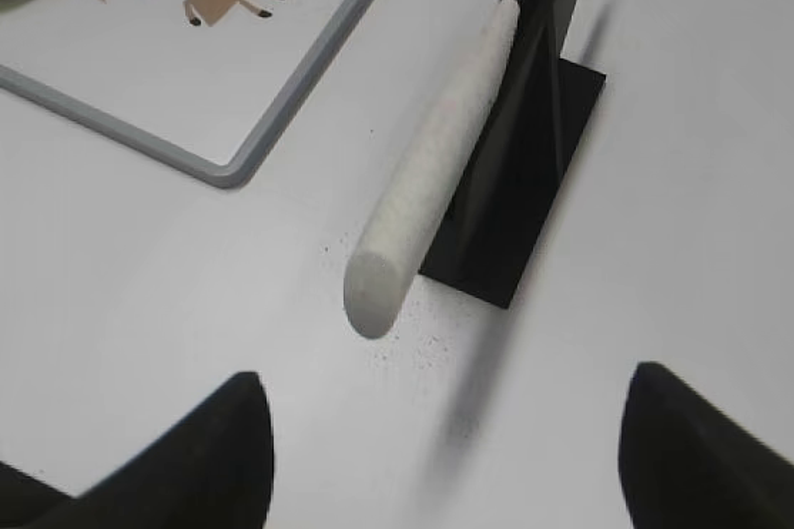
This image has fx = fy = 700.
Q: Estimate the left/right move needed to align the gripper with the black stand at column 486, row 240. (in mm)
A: right 22
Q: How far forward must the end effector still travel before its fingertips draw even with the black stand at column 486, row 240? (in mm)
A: 240
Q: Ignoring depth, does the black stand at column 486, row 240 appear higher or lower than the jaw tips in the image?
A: higher
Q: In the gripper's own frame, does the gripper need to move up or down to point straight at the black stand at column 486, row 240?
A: down
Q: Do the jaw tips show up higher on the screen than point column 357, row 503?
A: yes
